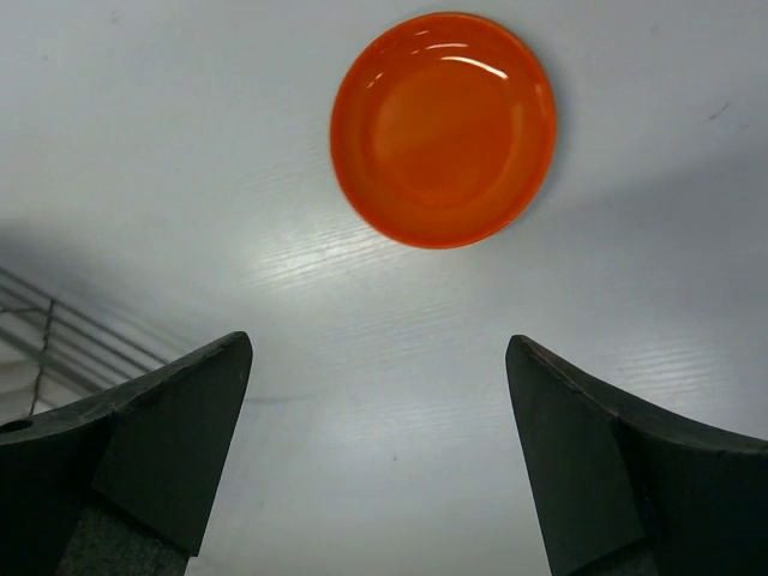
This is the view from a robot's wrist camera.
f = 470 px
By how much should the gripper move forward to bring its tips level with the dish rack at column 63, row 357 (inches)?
~6.3 in
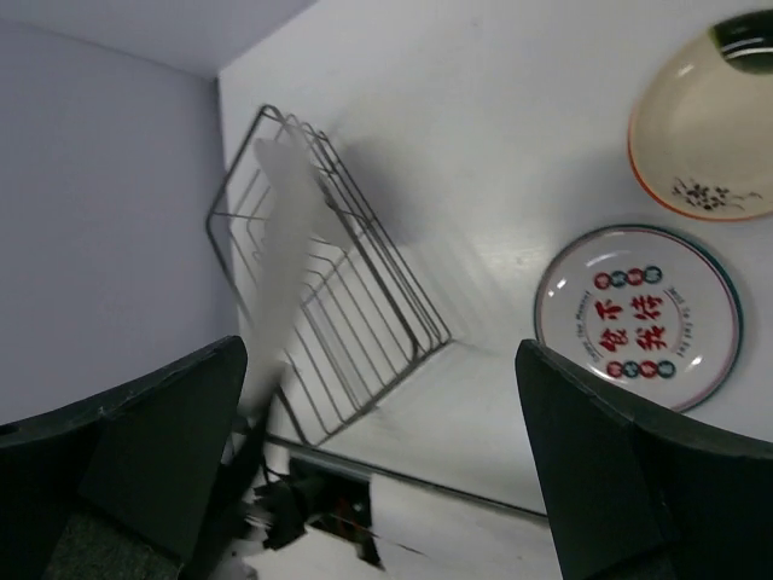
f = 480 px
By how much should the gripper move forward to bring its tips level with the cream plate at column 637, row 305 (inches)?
~7.3 in
